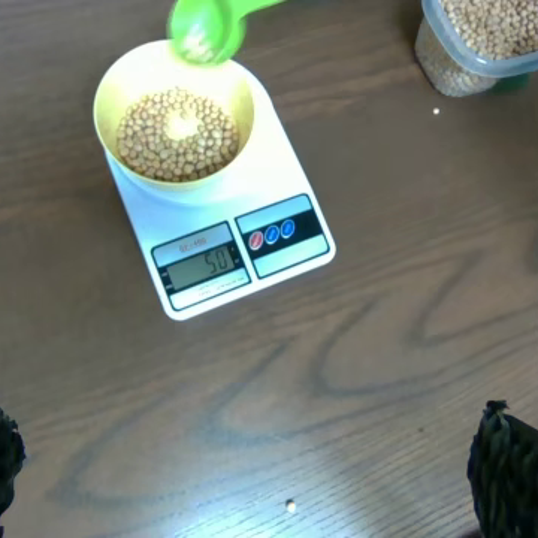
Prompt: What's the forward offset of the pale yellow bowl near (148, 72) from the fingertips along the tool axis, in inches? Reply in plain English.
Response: Projected onto the approach axis, the distance from the fingertips to the pale yellow bowl near (148, 72) comes to 13.2 in.

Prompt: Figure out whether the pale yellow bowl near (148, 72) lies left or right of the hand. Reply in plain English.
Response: Compared with the jaws, the pale yellow bowl near (148, 72) is off to the left.

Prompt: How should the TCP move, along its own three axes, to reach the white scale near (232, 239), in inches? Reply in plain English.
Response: Measured from the fingertips in the gripper's own frame, the white scale near (232, 239) lies 0.6 in to the left, 3.2 in down and 11.7 in forward.

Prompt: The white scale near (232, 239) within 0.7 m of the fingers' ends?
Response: yes

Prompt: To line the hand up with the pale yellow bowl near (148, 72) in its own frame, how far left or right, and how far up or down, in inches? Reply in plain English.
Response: The alignment correction needed for the pale yellow bowl near (148, 72) in the gripper frame is 3.1 in to the left and 1.7 in up.

